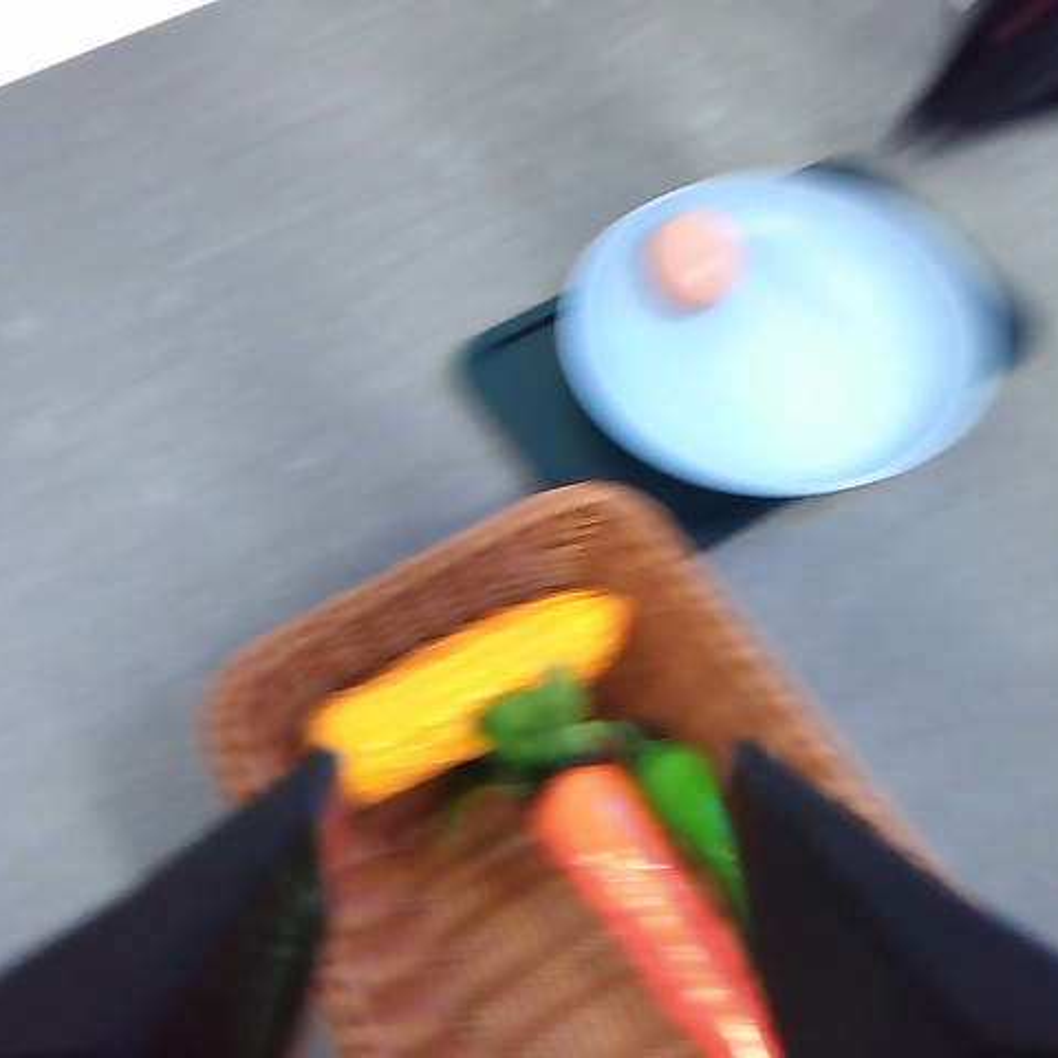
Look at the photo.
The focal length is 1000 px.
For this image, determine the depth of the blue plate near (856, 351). The camera is 53.1 centimeters from the blue plate near (856, 351).
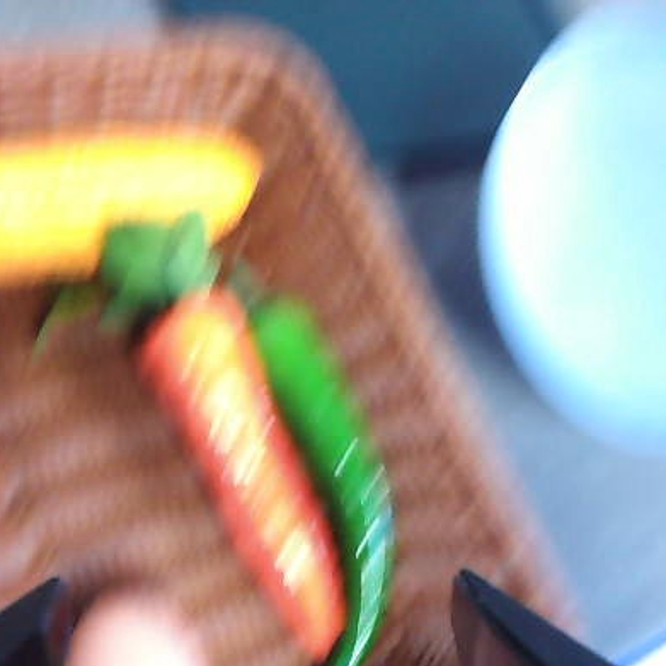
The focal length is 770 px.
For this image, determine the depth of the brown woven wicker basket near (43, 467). The camera is 28.5 centimeters from the brown woven wicker basket near (43, 467).
